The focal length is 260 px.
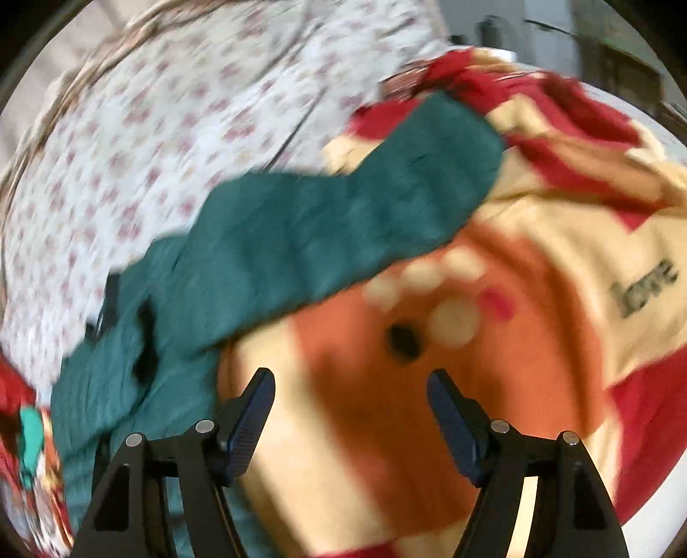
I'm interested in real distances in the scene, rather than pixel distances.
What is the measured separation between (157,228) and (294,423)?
0.384 meters

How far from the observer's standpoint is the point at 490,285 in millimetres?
192

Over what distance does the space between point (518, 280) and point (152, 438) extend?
33.6cm

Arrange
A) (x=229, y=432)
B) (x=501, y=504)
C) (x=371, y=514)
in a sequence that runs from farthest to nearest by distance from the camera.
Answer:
(x=371, y=514), (x=229, y=432), (x=501, y=504)

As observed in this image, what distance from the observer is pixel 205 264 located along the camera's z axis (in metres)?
0.203

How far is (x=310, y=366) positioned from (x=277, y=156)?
1.068 feet

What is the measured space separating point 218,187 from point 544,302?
12.07 inches

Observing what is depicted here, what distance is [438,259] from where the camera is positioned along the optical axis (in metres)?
0.223

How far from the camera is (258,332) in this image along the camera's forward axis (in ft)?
0.774

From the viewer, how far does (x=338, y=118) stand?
350mm

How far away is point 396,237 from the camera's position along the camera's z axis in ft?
0.775

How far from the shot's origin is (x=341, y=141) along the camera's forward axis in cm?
35.3

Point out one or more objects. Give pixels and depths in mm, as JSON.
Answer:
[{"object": "orange-and-cream blanket", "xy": [493, 386], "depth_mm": 146}]

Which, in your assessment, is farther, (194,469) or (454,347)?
(454,347)

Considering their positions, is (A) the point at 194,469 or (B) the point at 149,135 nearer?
(A) the point at 194,469

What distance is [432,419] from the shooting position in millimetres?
146

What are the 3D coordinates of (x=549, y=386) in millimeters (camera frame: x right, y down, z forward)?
(134, 55, 130)

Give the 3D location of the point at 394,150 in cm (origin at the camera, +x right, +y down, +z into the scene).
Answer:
(5.0, -15.9, 23.7)
